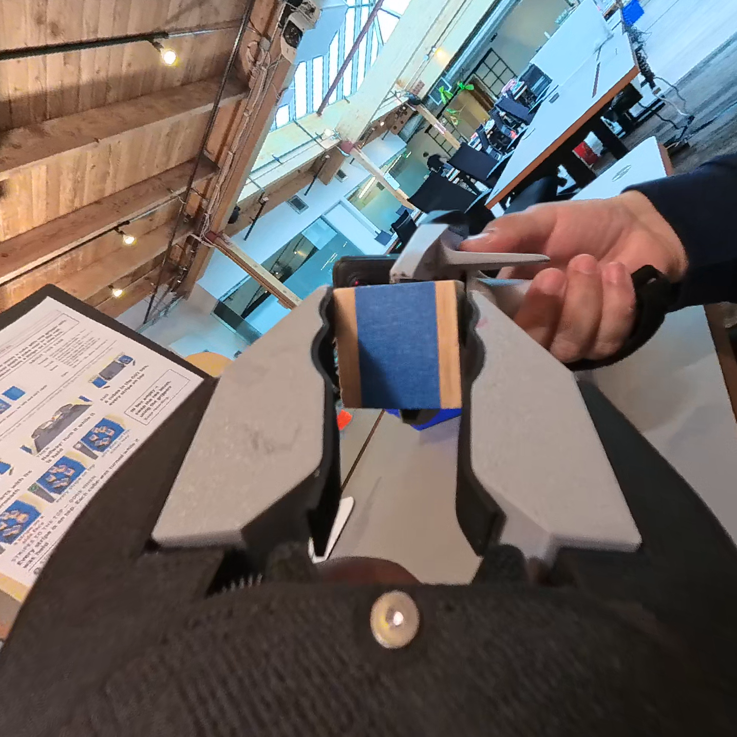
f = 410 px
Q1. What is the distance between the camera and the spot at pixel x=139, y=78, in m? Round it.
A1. 3.6 metres

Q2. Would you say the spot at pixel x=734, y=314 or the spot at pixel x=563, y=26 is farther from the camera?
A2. the spot at pixel x=563, y=26

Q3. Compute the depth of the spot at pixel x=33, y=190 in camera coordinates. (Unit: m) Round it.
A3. 3.7 metres

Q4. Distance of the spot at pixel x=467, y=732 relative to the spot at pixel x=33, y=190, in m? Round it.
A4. 4.9 metres

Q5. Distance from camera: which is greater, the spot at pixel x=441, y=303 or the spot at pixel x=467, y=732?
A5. the spot at pixel x=441, y=303

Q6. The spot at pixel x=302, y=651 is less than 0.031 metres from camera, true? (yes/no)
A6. no

